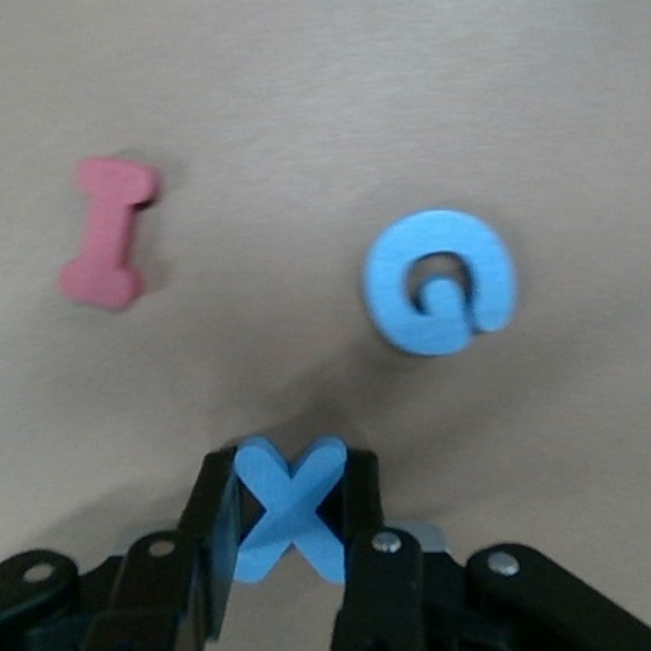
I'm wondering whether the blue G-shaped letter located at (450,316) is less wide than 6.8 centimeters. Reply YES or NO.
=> YES
